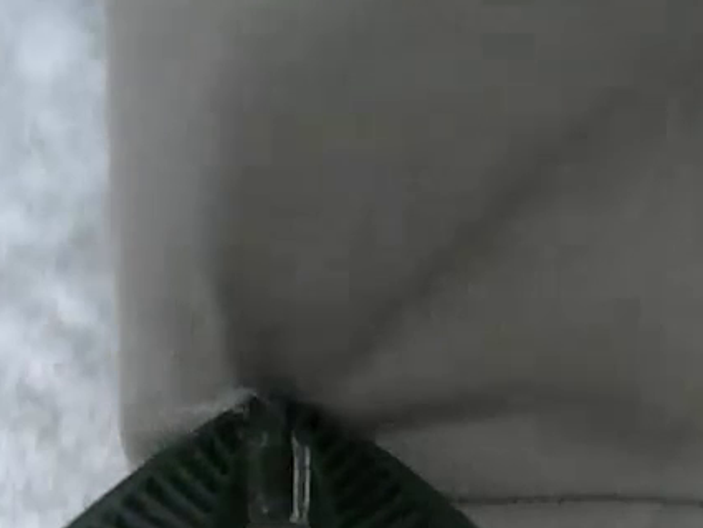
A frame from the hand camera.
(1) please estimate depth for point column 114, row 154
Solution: About 12.5 cm
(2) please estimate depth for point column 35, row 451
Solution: About 15.0 cm
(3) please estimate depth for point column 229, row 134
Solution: About 11.7 cm
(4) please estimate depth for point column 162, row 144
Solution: About 11.9 cm
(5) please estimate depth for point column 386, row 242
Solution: About 12.3 cm
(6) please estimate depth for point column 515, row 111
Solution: About 11.5 cm
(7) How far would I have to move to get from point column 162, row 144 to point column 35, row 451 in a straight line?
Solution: About 7.3 cm
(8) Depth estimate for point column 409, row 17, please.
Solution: About 11.0 cm
